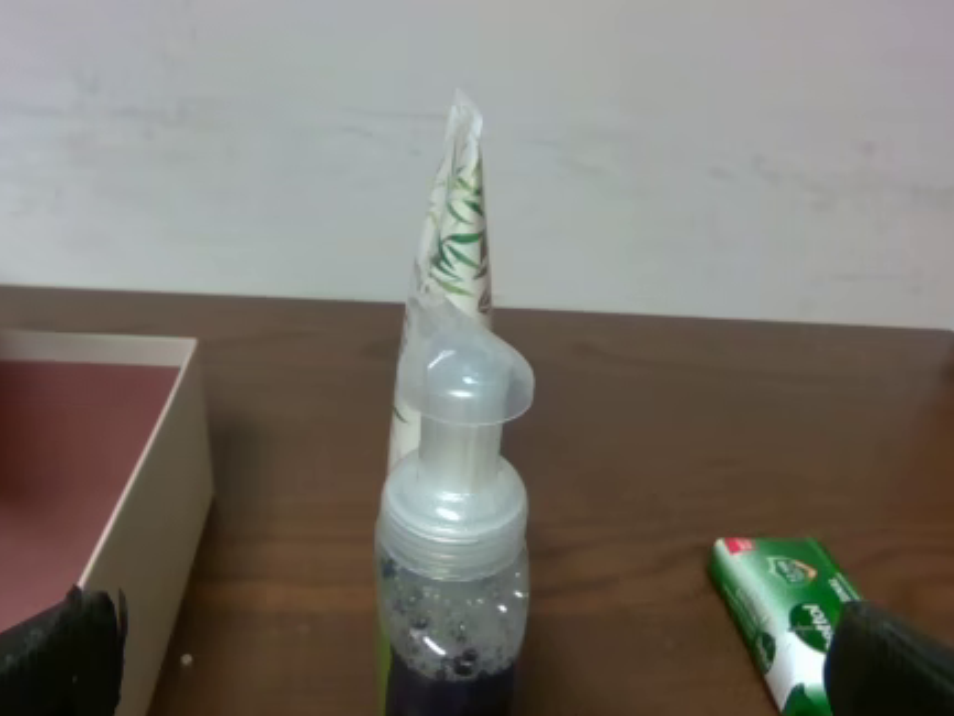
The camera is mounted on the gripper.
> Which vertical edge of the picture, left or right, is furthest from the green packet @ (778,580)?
left
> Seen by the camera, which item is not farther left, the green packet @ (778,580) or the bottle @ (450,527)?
the green packet
